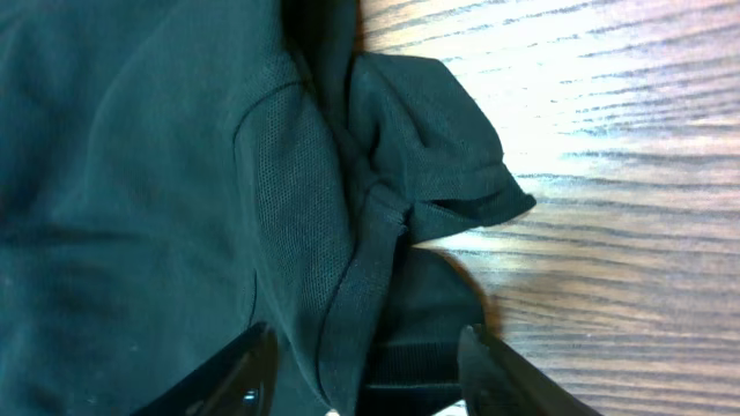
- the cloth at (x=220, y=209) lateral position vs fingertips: 6.7cm left.
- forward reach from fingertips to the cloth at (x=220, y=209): 8.1cm.
